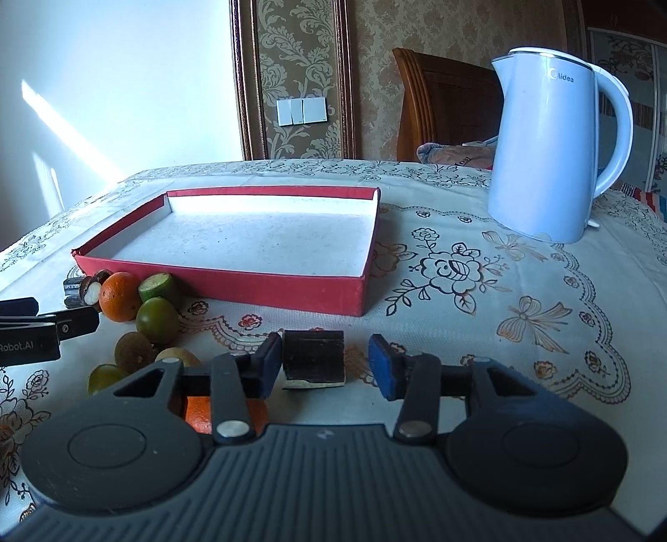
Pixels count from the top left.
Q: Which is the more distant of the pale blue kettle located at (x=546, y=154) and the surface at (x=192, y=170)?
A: the surface at (x=192, y=170)
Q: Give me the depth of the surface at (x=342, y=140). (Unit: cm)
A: about 108 cm
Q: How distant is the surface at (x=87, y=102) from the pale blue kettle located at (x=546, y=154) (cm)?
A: about 119 cm
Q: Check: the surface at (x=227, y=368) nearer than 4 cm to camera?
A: no
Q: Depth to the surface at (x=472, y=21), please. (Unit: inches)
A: about 43 in
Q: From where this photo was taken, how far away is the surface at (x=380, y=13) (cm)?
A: about 93 cm
